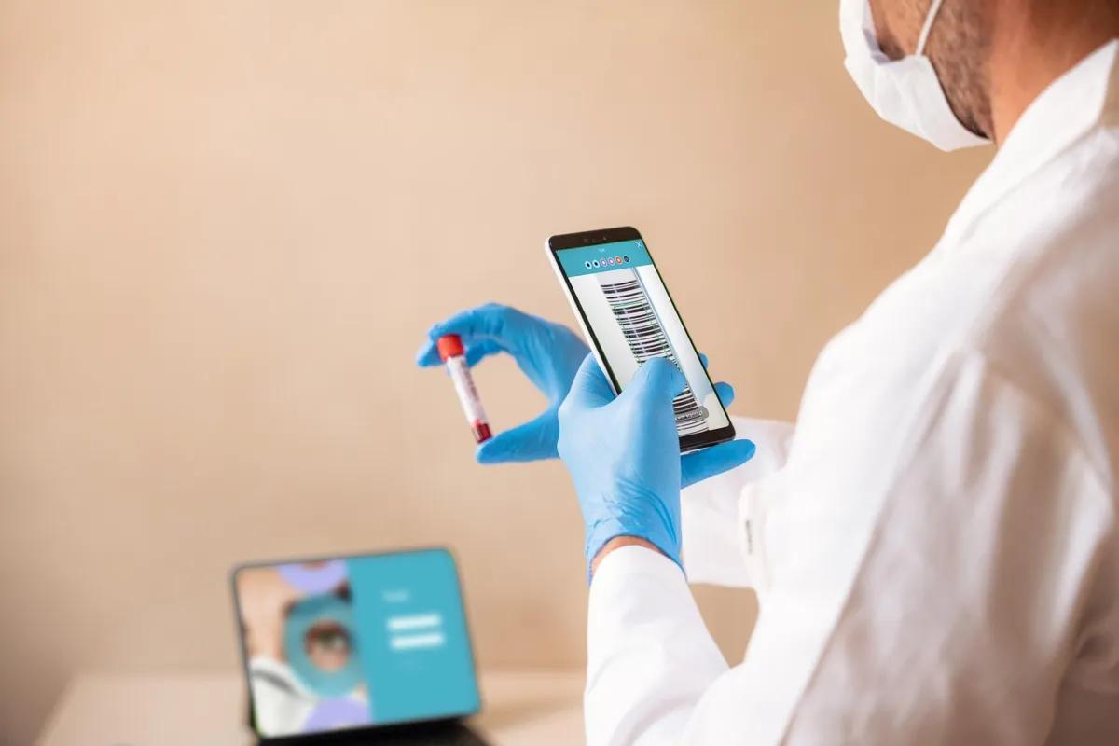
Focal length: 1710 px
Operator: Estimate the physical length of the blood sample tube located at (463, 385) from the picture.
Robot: 7.4 centimetres.
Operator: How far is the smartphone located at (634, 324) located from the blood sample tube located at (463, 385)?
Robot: 12.8 centimetres.
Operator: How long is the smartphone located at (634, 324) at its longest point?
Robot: 15.8 centimetres.
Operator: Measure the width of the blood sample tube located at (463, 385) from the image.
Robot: 1.3 centimetres.
